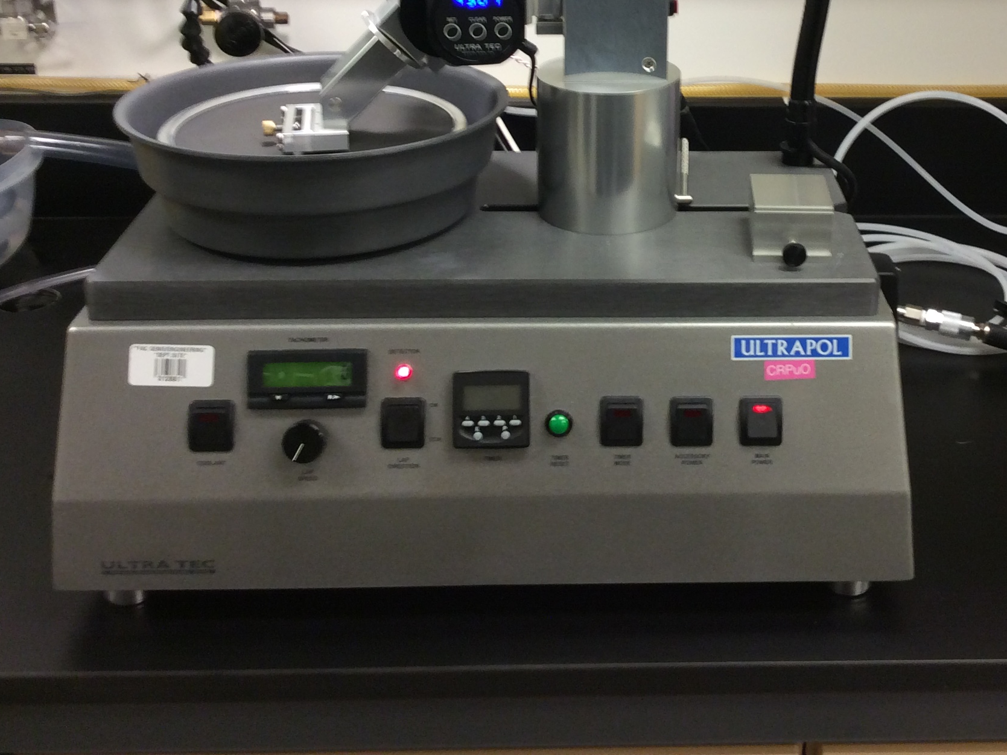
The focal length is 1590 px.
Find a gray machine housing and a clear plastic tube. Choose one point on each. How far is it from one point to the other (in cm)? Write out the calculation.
Gray machine housing: pixel (492, 492), depth ≈ 79.9 cm
Clear plastic tube: pixel (61, 148), depth ≈ 109.7 cm
Offset across the image ≈ 37.2 cm
Depth offset = 109.7 - 79.9 = 29.8 cm
Distance = sqrt(offset across the image^2 + depth offset^2) = sqrt(37.2^2 + 29.8^2) = 47.7 cm
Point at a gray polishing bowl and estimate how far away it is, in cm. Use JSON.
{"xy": [310, 182], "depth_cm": 78.9}
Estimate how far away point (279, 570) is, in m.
0.80
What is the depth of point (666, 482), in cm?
80.0
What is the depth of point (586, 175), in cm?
85.0
